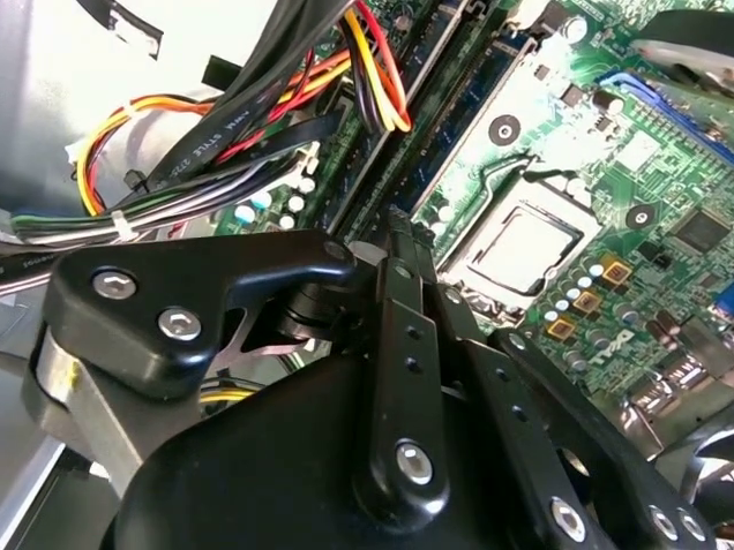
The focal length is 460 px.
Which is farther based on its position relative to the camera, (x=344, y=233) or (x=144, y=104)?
(x=344, y=233)

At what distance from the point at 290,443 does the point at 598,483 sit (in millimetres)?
66

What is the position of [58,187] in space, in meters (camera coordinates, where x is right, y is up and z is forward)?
(-0.136, 0.039, 0.198)

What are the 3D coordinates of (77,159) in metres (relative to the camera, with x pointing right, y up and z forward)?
(-0.104, 0.042, 0.163)

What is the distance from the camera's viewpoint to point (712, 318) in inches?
8.77

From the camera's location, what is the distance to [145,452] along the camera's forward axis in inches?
2.40

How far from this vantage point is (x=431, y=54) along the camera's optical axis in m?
0.13

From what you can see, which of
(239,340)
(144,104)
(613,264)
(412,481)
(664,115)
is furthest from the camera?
(613,264)

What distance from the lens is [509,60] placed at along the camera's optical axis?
144mm

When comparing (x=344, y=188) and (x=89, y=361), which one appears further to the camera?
(x=344, y=188)

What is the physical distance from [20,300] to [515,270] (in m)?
0.19

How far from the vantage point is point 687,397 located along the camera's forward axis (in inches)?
9.47

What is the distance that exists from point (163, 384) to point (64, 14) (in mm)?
167

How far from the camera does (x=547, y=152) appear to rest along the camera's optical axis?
176mm

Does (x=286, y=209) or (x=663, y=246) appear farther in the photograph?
(x=663, y=246)

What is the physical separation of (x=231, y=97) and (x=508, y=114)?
105mm

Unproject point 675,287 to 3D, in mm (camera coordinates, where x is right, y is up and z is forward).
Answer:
(146, -6, 215)

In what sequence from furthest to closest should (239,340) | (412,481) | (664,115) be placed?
(664,115) > (239,340) > (412,481)

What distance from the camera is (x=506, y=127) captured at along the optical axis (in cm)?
16.9

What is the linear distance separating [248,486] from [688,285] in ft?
0.76

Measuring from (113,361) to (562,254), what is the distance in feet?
0.59

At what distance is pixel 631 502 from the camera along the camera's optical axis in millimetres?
81

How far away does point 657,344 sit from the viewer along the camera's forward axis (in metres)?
0.24
